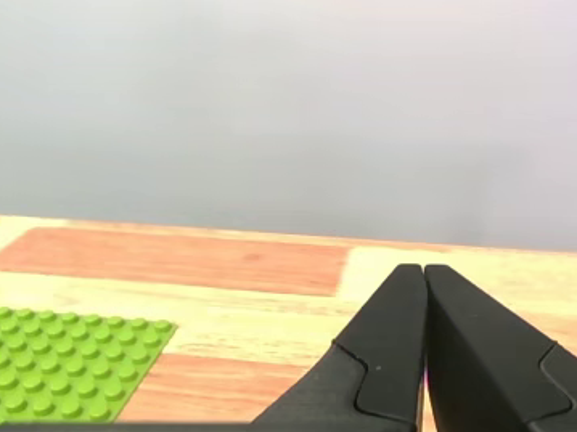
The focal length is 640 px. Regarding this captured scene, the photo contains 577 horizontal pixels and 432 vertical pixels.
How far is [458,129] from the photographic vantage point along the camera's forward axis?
985 mm

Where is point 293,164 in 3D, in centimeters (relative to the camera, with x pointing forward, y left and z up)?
(107.8, -1.0, 8.8)

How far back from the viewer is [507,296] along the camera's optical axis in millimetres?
450

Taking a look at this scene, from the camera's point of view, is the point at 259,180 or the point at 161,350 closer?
the point at 161,350

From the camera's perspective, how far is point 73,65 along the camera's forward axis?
3.570ft

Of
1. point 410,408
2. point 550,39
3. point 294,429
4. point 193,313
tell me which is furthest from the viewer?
point 550,39

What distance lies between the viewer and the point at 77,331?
1.457 feet

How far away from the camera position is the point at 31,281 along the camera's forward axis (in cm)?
50.7

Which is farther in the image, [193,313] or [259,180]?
[259,180]

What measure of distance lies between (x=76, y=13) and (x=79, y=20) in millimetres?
11

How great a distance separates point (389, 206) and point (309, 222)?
145 millimetres

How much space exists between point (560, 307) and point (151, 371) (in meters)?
0.276

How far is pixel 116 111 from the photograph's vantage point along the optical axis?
1.107 m

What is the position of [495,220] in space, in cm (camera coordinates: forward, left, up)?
(103.6, -34.8, -0.9)

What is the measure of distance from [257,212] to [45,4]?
0.481 meters

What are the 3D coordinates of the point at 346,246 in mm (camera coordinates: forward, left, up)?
(530, -49, -25)

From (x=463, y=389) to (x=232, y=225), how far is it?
1082 millimetres

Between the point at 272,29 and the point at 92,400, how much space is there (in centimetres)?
73.0

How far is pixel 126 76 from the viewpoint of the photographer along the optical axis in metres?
1.076

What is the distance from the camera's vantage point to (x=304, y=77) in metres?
1.009

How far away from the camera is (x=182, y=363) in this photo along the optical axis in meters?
0.407

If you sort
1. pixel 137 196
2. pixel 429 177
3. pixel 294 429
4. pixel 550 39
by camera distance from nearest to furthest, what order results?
pixel 294 429 < pixel 550 39 < pixel 429 177 < pixel 137 196
